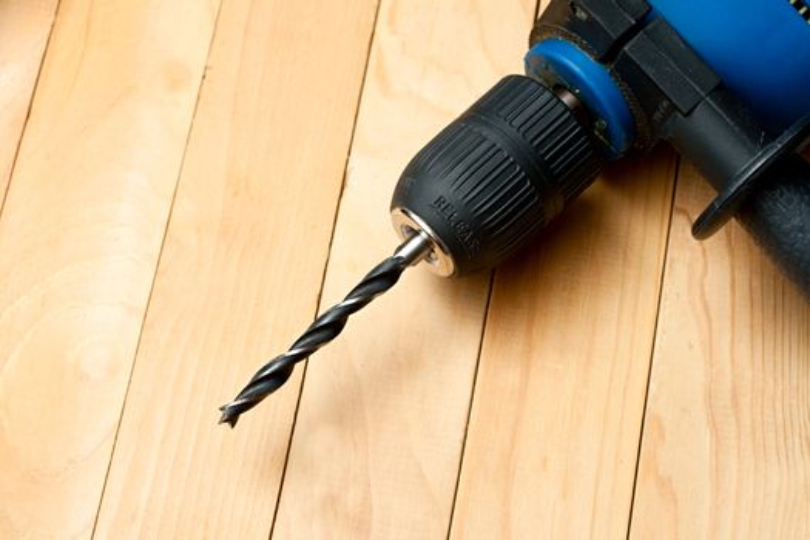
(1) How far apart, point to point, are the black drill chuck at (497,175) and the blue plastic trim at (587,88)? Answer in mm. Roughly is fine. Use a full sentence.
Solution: distance from the black drill chuck at (497,175) to the blue plastic trim at (587,88) is roughly 38 millimetres
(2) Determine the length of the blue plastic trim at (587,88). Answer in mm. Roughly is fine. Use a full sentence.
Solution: Taking its longest dimension, the blue plastic trim at (587,88) measures about 40 millimetres.
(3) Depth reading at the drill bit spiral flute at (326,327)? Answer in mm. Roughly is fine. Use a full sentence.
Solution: The drill bit spiral flute at (326,327) sits 521 millimetres from the camera.
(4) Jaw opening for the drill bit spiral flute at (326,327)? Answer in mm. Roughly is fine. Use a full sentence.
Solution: The width of the drill bit spiral flute at (326,327) is 7 millimetres.
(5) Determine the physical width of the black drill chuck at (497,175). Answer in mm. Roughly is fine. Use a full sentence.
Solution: To fit around the black drill chuck at (497,175), the fingers should spread 40 millimetres.
